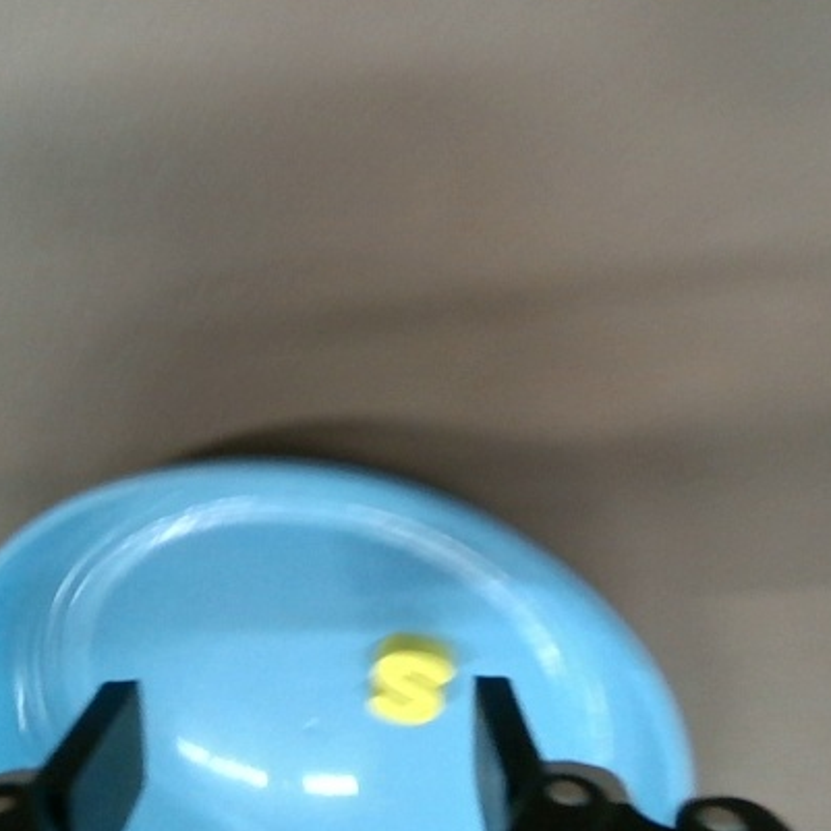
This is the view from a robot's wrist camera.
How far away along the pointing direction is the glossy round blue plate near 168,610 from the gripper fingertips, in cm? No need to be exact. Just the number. 5
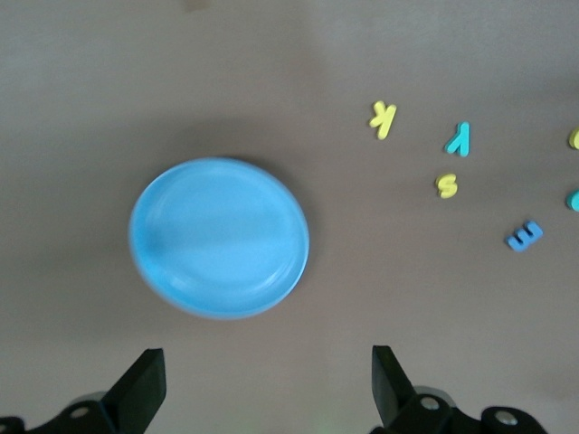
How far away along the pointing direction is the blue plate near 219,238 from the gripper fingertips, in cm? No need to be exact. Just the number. 25
